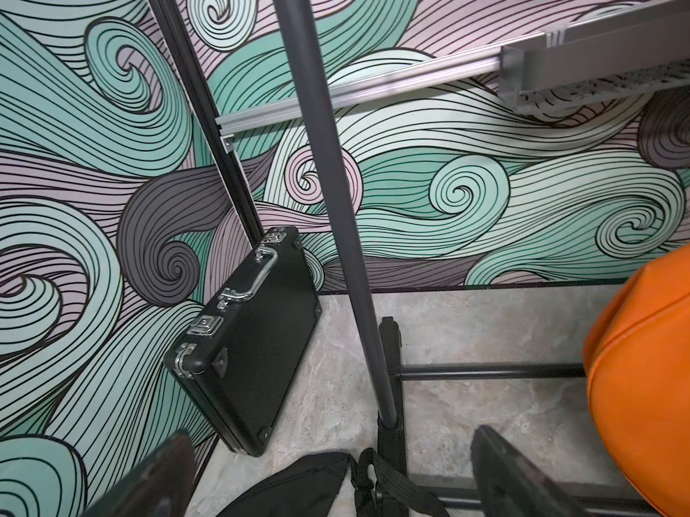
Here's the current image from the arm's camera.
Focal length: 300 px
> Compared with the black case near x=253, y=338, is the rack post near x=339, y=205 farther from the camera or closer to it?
closer
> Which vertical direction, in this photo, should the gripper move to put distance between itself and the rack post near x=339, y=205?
down
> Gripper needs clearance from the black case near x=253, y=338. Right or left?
right
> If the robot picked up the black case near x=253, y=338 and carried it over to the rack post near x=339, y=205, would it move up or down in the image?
up
